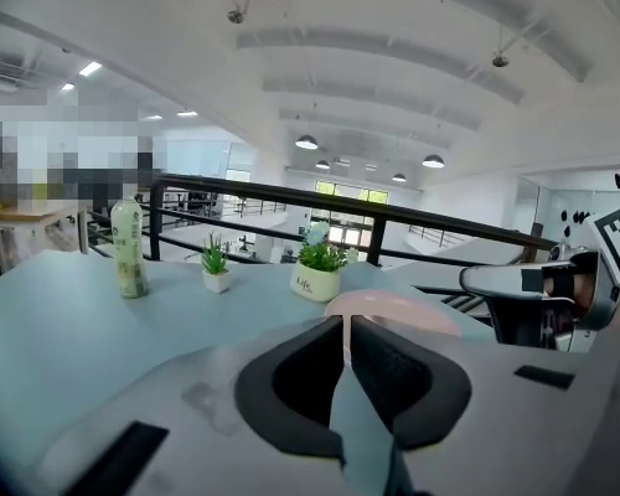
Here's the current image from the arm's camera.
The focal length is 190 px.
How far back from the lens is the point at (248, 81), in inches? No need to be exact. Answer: Around 123 in.
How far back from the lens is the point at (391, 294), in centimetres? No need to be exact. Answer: Around 43 cm.
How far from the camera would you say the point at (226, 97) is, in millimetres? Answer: Around 2893 mm.
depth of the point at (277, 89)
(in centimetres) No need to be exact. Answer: Around 369 cm.
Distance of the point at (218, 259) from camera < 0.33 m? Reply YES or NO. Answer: NO.
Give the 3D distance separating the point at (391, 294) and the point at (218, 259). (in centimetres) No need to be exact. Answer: Around 41 cm.
